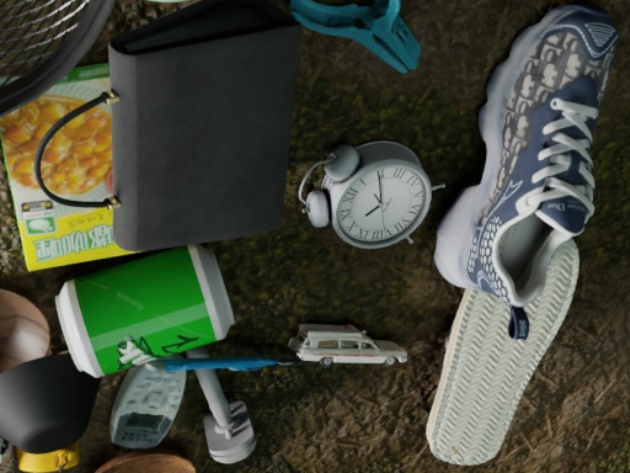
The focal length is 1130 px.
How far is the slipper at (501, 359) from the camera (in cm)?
112.5
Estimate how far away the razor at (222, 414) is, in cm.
108.0
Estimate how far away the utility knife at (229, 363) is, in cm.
105.3
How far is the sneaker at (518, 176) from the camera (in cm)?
94.1
